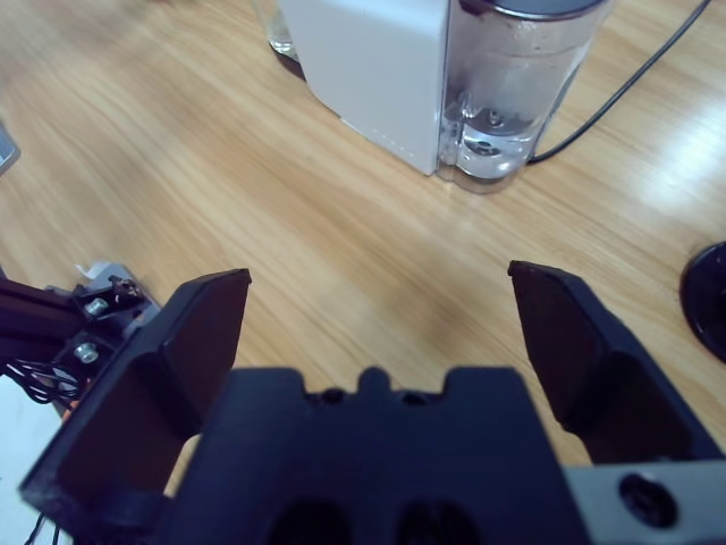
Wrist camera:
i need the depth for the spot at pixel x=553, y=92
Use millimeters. 220 mm.
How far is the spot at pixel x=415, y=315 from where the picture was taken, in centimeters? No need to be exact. 30 cm.
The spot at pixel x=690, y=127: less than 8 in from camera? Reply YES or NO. NO.
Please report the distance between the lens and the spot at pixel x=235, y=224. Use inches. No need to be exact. 14 in.
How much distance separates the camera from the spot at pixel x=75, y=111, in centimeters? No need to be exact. 43 cm.
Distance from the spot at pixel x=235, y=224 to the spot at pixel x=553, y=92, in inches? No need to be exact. 12 in.
